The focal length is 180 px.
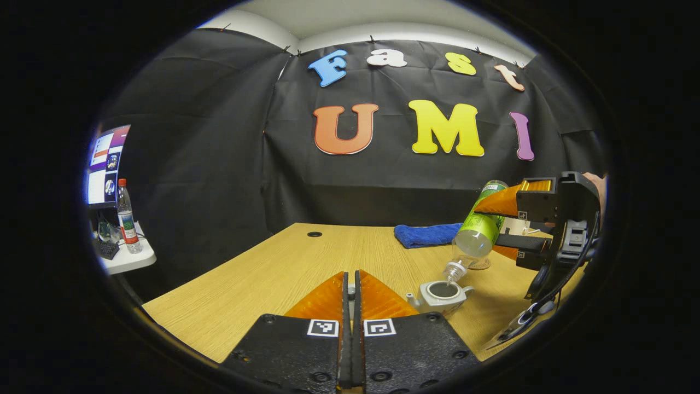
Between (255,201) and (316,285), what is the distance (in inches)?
25.55

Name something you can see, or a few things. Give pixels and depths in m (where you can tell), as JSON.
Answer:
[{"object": "folded blue cloth", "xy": [424, 235], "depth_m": 0.509}, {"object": "wooden table", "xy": [262, 279], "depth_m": 0.278}, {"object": "white teapot", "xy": [440, 292], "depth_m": 0.174}, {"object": "red-capped bottle", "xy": [126, 216]}, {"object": "coaster", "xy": [479, 264], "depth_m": 0.296}]

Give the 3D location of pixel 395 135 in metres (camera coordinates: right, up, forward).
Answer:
(0.192, 0.313, 0.678)

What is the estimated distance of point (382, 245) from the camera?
501 mm

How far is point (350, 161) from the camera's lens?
2.384ft

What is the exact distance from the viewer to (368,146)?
70.8 cm

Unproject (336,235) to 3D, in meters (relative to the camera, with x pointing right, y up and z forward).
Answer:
(-0.047, -0.139, 0.601)

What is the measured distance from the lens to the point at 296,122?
30.10 inches

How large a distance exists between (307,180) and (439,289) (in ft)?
2.299

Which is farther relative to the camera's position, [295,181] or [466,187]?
[295,181]

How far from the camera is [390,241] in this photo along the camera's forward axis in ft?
1.766

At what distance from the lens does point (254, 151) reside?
738mm

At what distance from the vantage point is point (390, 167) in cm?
68.8

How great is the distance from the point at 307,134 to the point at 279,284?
735mm

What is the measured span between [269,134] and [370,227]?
2.362 ft

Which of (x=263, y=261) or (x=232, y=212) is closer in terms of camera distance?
(x=263, y=261)

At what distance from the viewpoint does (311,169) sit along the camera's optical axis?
760 mm
